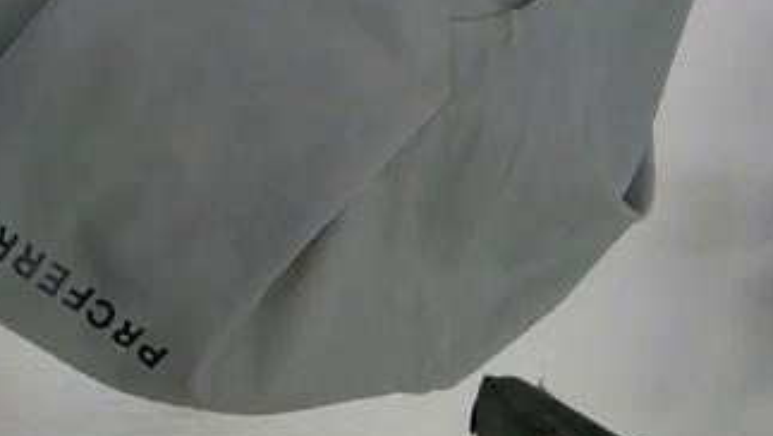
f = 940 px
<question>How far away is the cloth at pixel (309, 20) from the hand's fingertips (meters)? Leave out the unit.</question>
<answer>0.126</answer>
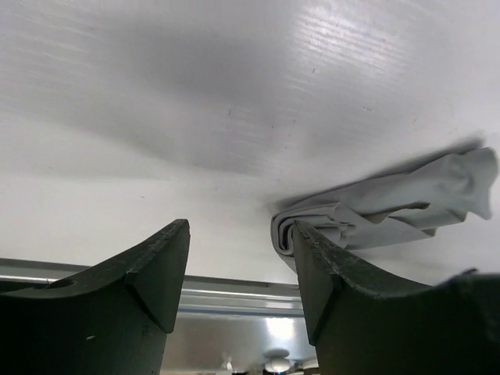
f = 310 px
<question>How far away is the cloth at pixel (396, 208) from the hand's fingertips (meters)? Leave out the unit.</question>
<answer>0.109</answer>
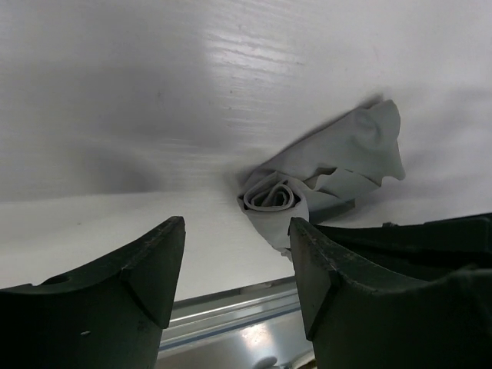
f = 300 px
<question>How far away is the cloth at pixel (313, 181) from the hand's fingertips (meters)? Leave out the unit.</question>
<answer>0.070</answer>
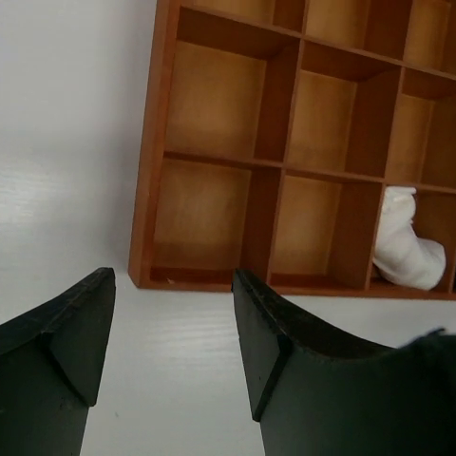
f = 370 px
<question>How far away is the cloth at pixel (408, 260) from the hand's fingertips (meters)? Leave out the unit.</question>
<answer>0.225</answer>
